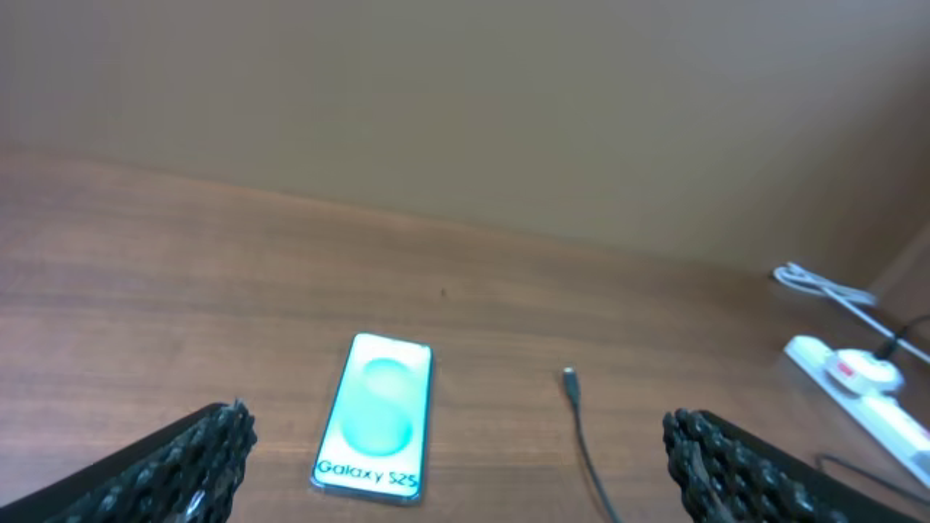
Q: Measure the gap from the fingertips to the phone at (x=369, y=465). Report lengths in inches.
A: about 9.4 in
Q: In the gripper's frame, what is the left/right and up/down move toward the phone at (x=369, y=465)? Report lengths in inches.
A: left by 2.4 in / down by 7.1 in
